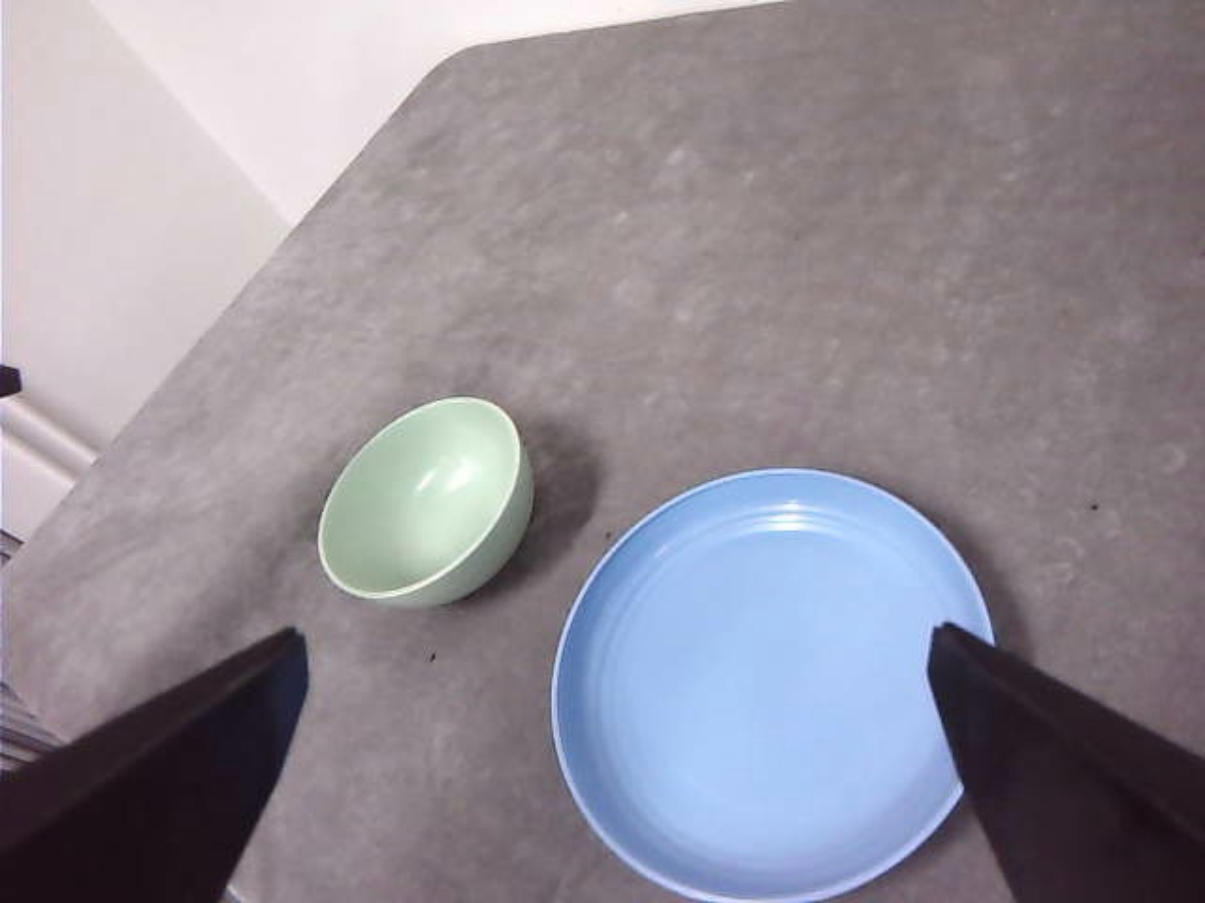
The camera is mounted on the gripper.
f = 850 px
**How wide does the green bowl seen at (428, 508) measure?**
roughly 13.3 centimetres

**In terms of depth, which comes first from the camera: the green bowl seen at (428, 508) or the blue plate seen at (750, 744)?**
the blue plate

